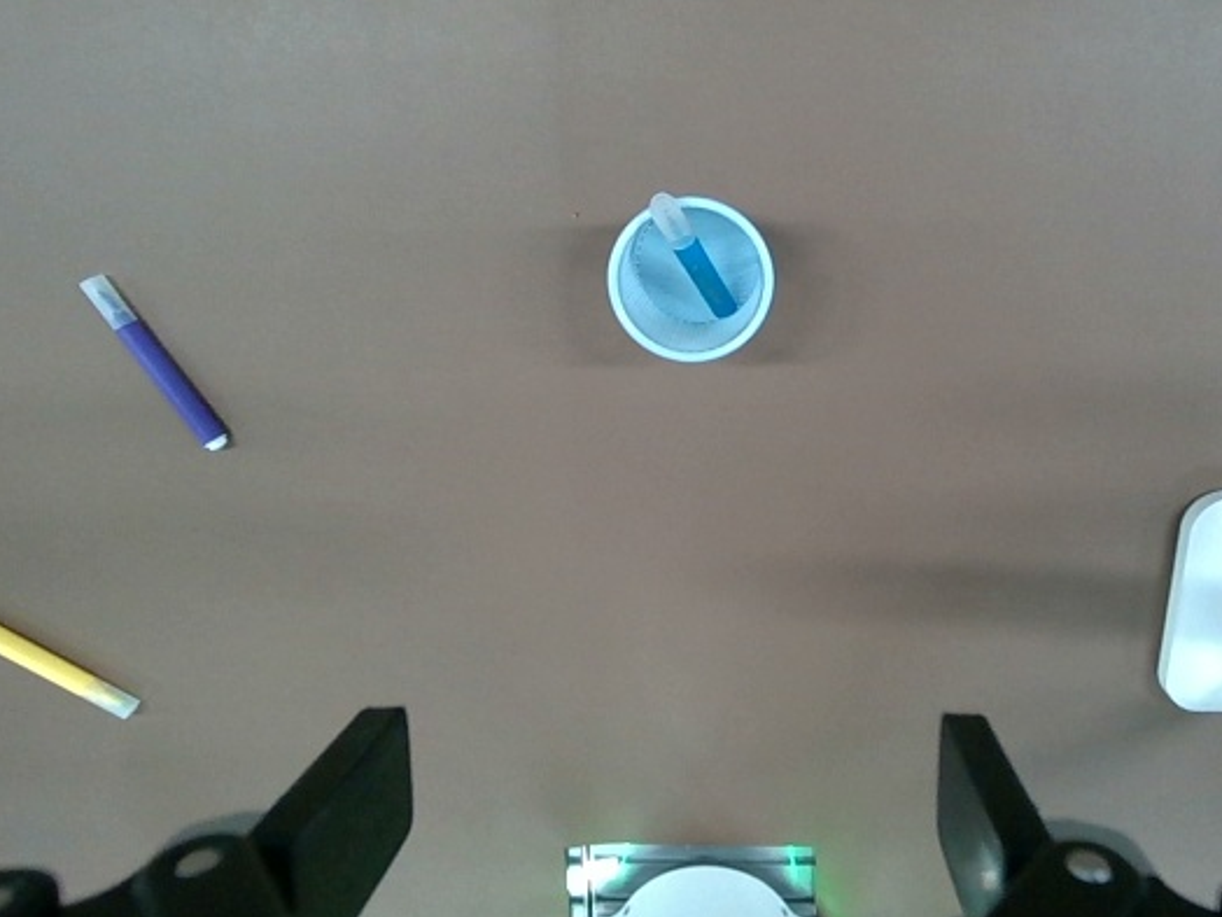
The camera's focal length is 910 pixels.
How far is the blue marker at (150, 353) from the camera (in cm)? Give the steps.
Actual span ≈ 13.6 cm
Edge pixels: (90, 277), (223, 446)
Apparent span = √((223 − 90)² + (446 − 277)²) = 215 px
Distance = focal length × actual span ÷ apparent span = 910 × 13.6 ÷ 215 = 57.6 cm
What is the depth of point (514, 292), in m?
0.592
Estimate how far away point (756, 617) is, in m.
0.656
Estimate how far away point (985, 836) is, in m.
0.118
